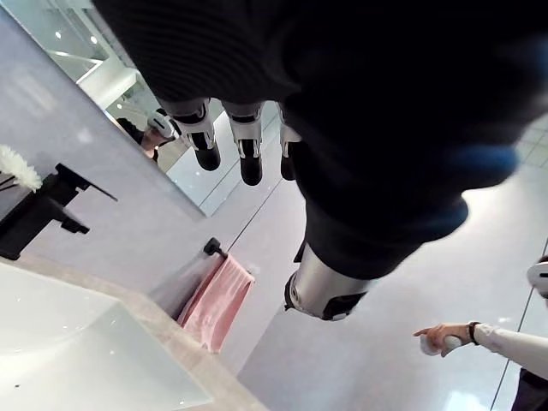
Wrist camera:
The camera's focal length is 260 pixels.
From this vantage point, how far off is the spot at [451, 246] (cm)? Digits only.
157.2
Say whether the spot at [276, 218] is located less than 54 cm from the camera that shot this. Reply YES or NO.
NO
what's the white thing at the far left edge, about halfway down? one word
Flower
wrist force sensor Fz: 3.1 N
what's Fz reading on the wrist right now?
The wrist Fz is reading 3.1 N.
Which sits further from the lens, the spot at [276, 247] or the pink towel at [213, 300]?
spot at [276, 247]
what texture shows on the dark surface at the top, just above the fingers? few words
fine ribbed lines
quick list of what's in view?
robot hand, sink, black faucet, white flower, mirror, pink towel, person's arm
